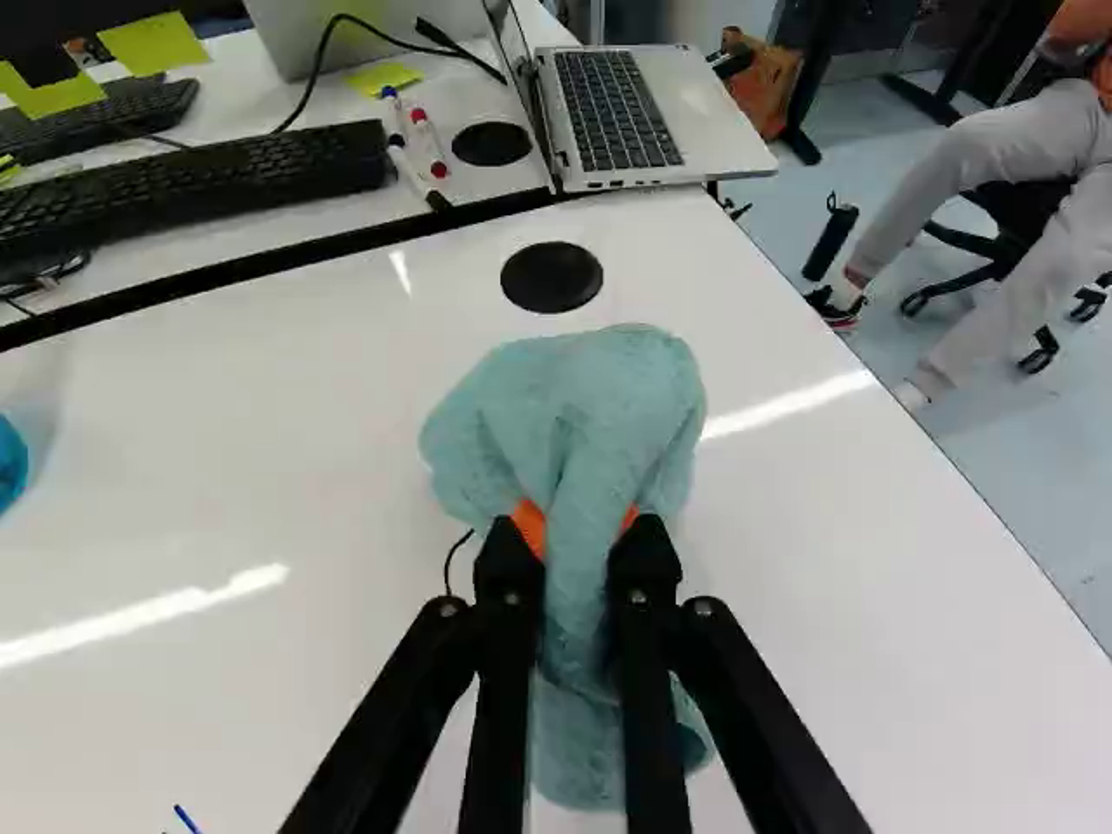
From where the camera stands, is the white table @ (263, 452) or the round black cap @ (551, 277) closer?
The white table.
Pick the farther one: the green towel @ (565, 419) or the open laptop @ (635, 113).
The open laptop.
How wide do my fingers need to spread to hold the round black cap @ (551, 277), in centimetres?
~9.0 centimetres.
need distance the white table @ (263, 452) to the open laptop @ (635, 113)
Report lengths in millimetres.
~502 millimetres.
